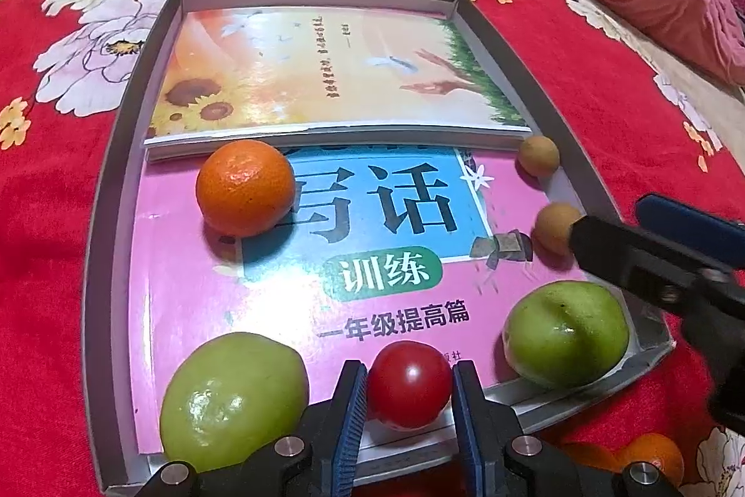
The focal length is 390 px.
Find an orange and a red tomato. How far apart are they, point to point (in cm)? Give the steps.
Orange: pixel (246, 187), depth ≈ 12.5 cm
Red tomato: pixel (410, 382), depth ≈ 11.0 cm
Offset across the image ≈ 8.5 cm
Depth offset = 12.5 − 11.0 = 1.5 cm
Distance = √(offset across the image² + depth offset²) = √(8.5² + 1.5²) = 8.6 cm
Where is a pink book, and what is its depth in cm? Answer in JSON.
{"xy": [271, 297], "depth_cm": 13.8}
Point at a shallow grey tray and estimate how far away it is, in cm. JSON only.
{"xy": [108, 246], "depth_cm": 10.8}
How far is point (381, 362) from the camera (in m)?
0.117
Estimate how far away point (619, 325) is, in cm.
13.5
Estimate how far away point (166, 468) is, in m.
0.064
